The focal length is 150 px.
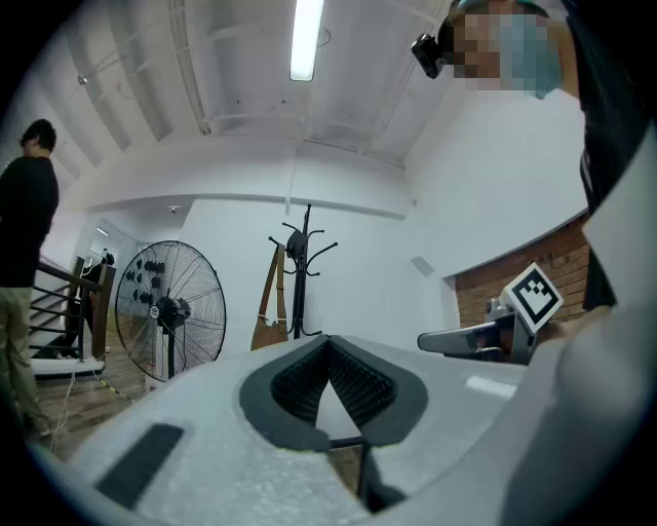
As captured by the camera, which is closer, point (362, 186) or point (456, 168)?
point (456, 168)

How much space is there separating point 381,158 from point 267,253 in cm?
192.5

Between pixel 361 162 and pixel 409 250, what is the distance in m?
1.229

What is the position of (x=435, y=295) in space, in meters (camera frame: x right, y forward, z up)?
(0.952, 1.206, -0.305)

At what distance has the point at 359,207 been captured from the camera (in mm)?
1508

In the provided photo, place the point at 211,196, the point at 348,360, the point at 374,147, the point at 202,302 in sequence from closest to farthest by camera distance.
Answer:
the point at 348,360
the point at 202,302
the point at 211,196
the point at 374,147

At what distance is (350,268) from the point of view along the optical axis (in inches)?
51.56

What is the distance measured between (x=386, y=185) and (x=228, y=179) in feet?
5.858

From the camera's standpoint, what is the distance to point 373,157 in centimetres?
182.3

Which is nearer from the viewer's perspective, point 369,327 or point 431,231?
point 369,327

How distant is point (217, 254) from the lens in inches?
45.66

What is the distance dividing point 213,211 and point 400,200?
202.1 centimetres

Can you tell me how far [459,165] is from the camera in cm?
101.7

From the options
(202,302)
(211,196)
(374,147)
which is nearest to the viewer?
(202,302)

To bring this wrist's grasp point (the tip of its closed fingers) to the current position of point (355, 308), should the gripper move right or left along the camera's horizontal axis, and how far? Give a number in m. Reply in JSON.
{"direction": "right", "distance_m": 0.207}

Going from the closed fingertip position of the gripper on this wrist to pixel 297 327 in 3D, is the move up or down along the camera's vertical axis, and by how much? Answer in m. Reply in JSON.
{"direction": "down", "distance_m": 0.284}

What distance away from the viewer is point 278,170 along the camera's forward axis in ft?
4.930

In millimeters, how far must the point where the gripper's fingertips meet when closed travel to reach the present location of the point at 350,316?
1141

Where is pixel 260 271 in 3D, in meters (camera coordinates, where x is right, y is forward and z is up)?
(-0.548, 1.177, -0.084)

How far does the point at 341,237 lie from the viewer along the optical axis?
4.576ft

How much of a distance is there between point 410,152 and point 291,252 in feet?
6.990

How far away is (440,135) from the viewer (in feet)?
3.815

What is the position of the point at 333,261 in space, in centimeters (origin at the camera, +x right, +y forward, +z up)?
(3.6, 130.7, -0.2)

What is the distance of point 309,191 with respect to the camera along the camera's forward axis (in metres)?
1.461

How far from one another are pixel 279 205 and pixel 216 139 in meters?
1.646

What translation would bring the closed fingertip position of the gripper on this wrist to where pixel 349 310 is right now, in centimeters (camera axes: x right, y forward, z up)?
(15.6, 107.7, -33.9)

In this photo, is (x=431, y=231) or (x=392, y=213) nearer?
(x=431, y=231)
